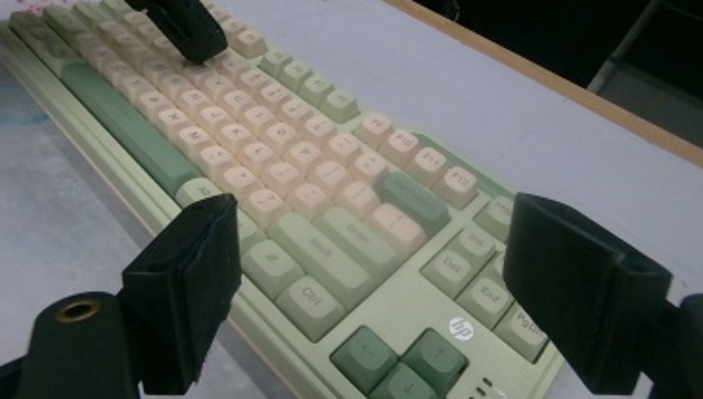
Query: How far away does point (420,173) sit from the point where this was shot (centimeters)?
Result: Approx. 21.9 cm.
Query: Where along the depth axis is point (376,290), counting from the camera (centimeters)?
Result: Approx. 17.4 cm.
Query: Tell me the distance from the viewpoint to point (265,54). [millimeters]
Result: Approx. 268 mm.
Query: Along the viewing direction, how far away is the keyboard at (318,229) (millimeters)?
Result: Approx. 188 mm.
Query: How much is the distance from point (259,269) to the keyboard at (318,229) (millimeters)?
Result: Approx. 35 mm.
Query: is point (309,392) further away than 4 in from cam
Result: Yes.
